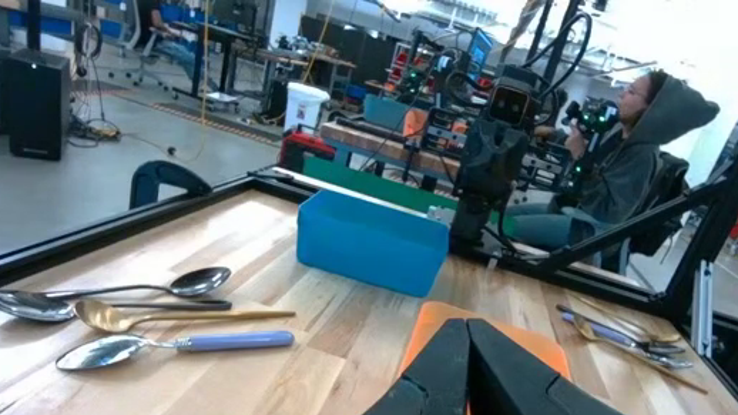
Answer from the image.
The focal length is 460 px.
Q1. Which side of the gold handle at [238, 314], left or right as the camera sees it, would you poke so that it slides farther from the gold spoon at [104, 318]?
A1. left

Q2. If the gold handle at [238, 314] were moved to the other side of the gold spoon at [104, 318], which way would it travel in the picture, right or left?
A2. left

